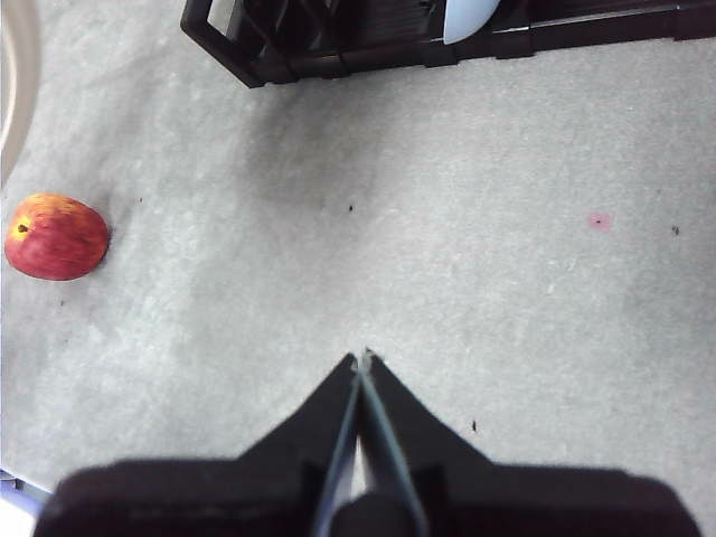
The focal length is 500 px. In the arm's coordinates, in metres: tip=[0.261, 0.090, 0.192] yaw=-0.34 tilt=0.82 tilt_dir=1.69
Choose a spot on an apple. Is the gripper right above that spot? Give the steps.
Apple: pixel (58, 237)
Spot straight below the gripper: (509, 423)
Gap right in the picture ≈ -0.331 m
Gap up in the picture ≈ 0.144 m
Picture right, in the arm's axes = (cos(yaw), sin(yaw)) = (cos(-0.34), sin(-0.34)) = (0.943, -0.333)
Picture up, in the arm's axes = (-sin(yaw), cos(yaw)) = (0.333, 0.943)
Move = gap right * picture right + gap up * picture up = -0.331 * (0.943, -0.333) + 0.144 * (0.333, 0.943) = (-0.264, 0.246) m
New position = tip + move = (0.261, 0.090) + (-0.264, 0.246) = (-0.003, 0.336) m
Distance to move = sqrt((-0.264)^2 + 0.246^2) = 0.361 m
Lined up (within 0.02 m)? 0.361 >= 0.02, so no
